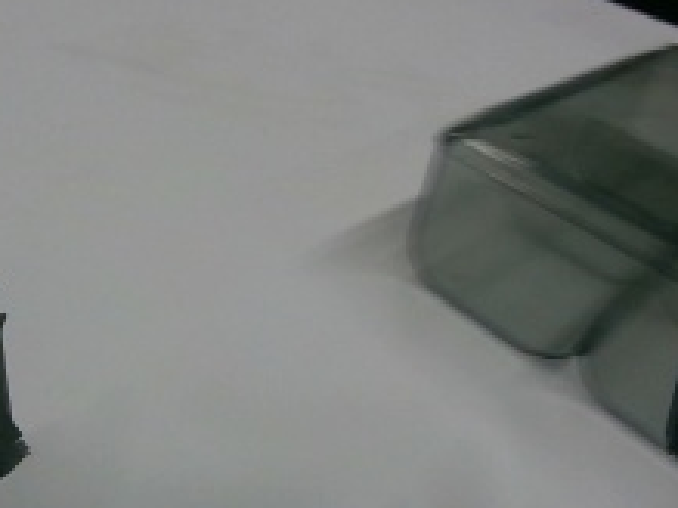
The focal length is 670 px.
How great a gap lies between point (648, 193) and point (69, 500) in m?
0.262

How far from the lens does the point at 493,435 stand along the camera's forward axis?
17.3 cm

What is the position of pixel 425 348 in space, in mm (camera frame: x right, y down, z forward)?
(24, 27, 194)

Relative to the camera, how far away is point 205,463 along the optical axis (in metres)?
0.147

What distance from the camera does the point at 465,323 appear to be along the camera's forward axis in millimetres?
206

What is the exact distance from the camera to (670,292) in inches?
6.54

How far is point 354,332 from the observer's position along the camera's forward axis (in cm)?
19.2

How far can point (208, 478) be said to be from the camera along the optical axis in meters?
0.145

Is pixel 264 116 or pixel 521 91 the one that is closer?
pixel 264 116

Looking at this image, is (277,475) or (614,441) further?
(614,441)

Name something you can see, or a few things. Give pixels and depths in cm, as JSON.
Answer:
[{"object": "desk", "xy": [128, 156], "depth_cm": 24.2}]

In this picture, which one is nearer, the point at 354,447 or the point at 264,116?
the point at 354,447

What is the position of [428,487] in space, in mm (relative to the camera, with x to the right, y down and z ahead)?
(21, 54, 156)

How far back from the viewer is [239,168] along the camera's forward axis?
251 mm

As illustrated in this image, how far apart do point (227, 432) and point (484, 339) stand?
8.5 centimetres

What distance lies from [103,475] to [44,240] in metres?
0.086

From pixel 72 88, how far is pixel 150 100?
33mm

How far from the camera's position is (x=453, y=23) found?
44.8 cm
